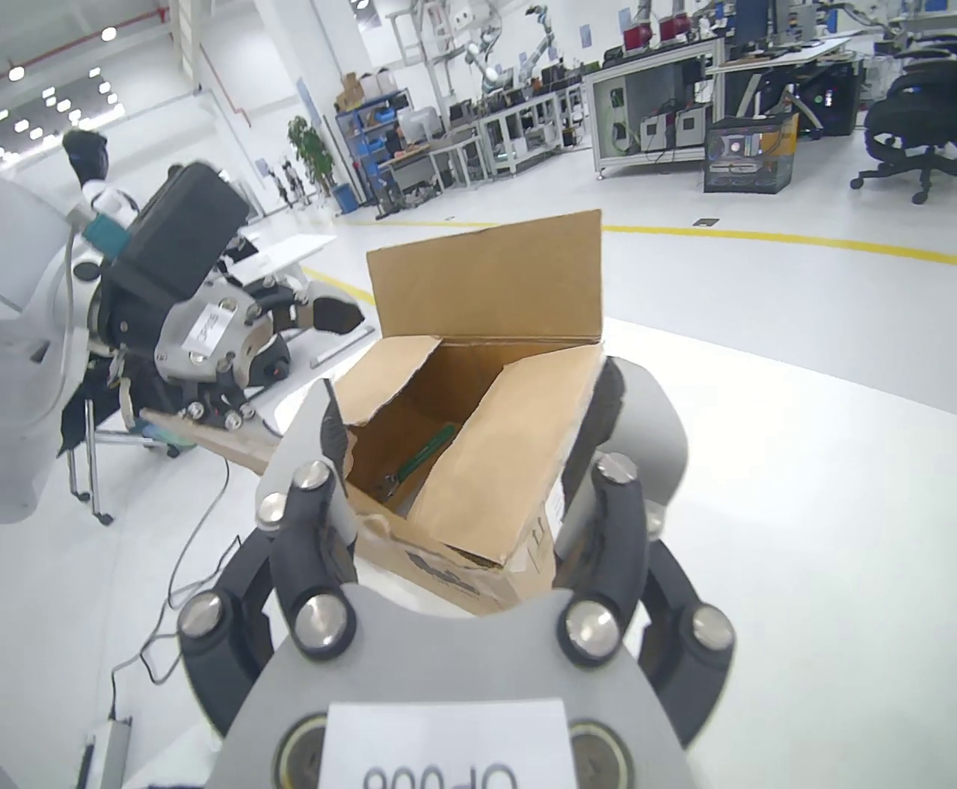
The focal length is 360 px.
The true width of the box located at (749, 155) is 50.6 centimeters.
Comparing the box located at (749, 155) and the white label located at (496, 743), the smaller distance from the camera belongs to the white label.
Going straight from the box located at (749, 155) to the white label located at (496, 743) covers 310.9 centimeters.
